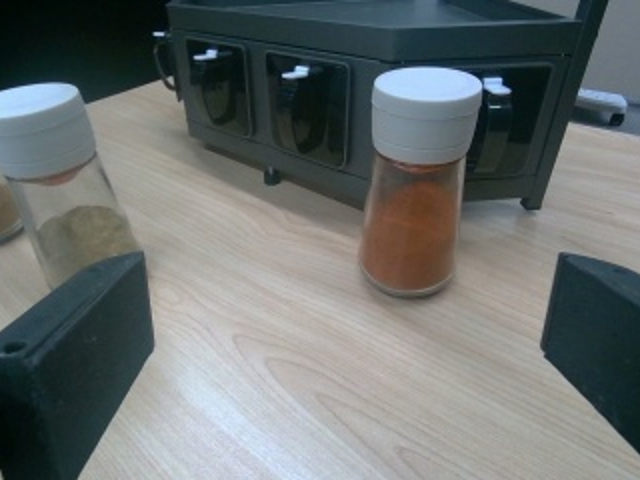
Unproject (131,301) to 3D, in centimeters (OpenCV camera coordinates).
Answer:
(-3.7, 1.2, 8.4)

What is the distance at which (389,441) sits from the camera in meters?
0.220

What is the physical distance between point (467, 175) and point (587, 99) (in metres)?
1.889

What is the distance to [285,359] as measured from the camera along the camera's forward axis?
0.863 ft

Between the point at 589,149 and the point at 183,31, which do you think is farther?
the point at 589,149

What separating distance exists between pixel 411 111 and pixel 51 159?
0.202m

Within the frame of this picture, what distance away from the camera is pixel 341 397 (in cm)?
24.1

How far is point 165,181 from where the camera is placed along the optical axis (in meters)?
0.453

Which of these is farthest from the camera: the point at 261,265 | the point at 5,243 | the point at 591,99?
the point at 591,99

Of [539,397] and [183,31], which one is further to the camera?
[183,31]

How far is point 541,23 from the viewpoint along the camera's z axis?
0.955ft

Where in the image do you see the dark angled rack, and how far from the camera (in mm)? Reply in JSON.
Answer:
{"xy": [365, 69], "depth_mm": 309}

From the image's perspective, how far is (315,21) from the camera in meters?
0.320

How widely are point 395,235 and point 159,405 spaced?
17.1 cm

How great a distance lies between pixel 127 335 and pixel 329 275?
246mm

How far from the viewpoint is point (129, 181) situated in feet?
1.495

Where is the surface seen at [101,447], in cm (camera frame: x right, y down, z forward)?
(-11.3, 10.7, 21.9)

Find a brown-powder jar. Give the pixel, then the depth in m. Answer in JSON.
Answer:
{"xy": [55, 181], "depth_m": 0.251}

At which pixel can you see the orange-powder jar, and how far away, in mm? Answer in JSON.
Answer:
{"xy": [415, 181], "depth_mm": 251}

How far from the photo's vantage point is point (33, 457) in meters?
0.061
